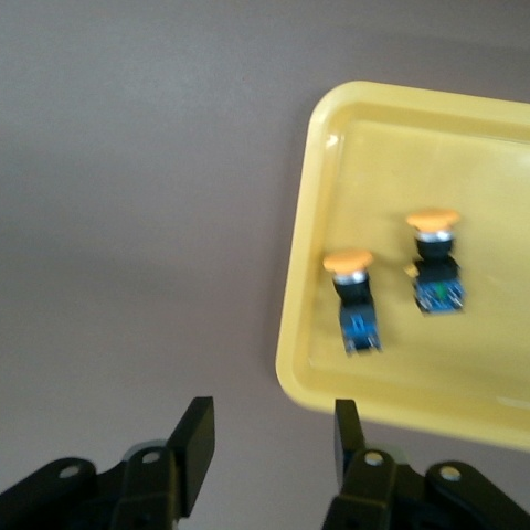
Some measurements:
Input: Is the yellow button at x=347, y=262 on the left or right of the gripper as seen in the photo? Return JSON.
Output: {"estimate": "right"}
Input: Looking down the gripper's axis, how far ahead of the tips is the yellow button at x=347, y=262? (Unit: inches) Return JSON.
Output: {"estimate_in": 7.0}
